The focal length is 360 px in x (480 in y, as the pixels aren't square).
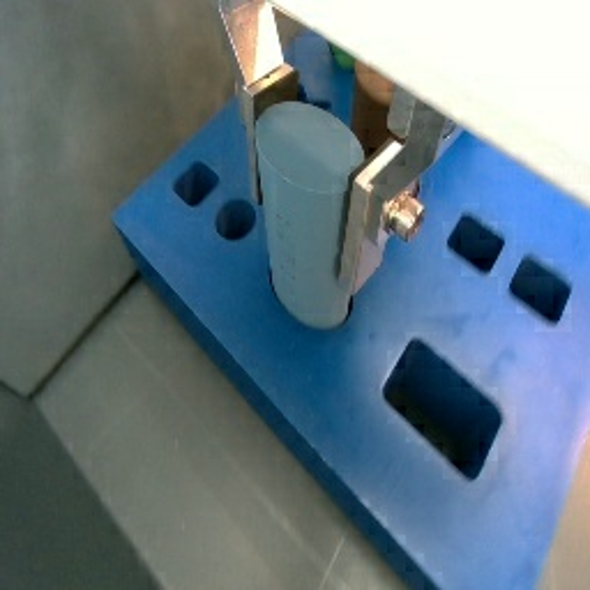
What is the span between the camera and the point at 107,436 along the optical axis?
20.6cm

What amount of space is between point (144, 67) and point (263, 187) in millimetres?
155

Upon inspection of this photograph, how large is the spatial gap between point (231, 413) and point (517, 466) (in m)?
0.140

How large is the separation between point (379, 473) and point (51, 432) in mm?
184

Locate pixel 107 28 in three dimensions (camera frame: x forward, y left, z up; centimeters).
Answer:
(22.5, 11.4, 12.7)

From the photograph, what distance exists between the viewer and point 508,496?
5.46 inches

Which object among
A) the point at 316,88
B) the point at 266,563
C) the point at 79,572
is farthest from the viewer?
the point at 316,88

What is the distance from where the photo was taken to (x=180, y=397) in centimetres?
21.3

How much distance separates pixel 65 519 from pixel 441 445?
0.190 meters

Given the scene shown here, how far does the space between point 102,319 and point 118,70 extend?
4.77 inches

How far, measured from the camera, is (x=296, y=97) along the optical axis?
0.491 ft

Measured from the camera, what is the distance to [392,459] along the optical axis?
14.7cm

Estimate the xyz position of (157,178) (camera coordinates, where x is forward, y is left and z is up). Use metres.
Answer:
(0.217, 0.078, 0.054)

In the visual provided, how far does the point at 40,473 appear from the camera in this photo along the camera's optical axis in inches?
6.95

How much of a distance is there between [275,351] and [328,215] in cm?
6.1

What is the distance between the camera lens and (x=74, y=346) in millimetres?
229

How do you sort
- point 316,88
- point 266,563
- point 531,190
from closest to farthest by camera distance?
point 266,563
point 531,190
point 316,88

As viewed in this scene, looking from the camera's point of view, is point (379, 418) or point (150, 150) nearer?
point (379, 418)

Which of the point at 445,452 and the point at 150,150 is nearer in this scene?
the point at 445,452

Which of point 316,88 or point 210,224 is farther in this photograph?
point 316,88

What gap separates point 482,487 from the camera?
14.1 centimetres

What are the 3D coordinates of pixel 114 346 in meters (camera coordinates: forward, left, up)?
(0.228, 0.111, -0.024)

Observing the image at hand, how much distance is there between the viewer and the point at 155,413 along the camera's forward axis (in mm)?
210
